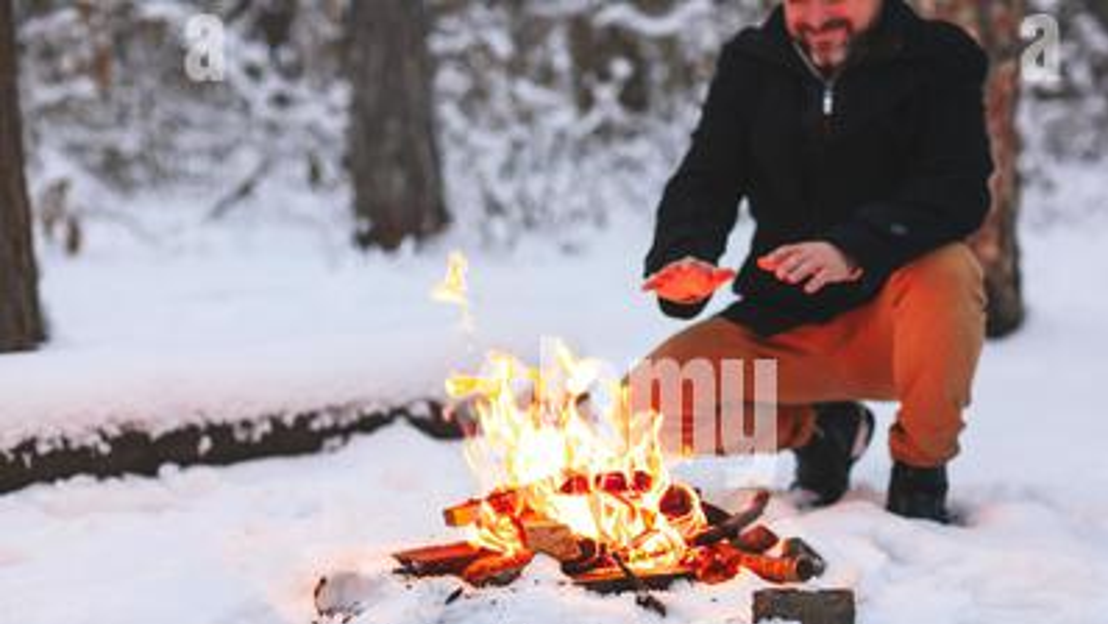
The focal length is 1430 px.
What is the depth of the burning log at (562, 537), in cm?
330.2
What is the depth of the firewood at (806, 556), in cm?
336.7
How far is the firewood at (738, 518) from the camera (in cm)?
355.1
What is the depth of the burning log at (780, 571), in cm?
332.0
